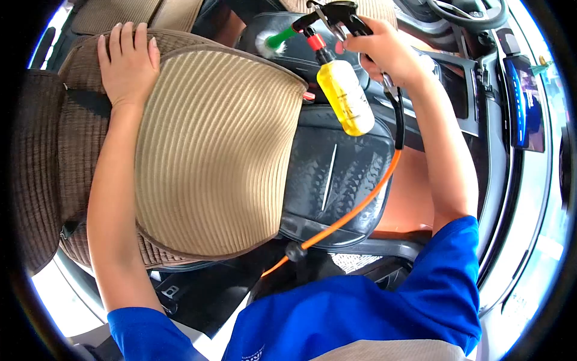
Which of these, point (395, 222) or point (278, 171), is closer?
point (278, 171)

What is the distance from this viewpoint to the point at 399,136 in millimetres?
253

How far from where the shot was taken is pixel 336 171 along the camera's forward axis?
0.620 m

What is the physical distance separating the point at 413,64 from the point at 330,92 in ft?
0.578

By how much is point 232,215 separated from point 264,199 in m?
0.134

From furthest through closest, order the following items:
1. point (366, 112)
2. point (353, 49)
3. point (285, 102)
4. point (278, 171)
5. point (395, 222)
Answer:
point (395, 222), point (278, 171), point (285, 102), point (366, 112), point (353, 49)

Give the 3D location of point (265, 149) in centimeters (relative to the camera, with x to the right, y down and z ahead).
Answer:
(-8.0, -5.6, 51.8)

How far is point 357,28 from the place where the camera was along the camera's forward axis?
0.575ft

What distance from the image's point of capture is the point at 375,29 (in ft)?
0.518

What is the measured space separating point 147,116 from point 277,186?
444mm

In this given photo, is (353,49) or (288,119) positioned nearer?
(353,49)

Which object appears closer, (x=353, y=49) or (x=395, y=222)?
(x=353, y=49)

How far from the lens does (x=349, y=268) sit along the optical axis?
4.726 ft

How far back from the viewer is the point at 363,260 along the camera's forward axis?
4.631 feet

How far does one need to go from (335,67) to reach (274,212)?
0.469 m

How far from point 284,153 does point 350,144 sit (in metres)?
0.226

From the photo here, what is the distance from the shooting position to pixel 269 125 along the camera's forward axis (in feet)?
1.540

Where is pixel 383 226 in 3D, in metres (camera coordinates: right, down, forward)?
(0.565, 0.361, 1.018)

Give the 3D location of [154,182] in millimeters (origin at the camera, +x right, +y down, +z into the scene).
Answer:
(-266, 26, 281)

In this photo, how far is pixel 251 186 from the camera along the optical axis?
528 millimetres

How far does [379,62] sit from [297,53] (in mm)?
301

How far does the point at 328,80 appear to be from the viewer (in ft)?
0.947

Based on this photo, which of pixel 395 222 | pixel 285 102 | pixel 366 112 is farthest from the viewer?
pixel 395 222
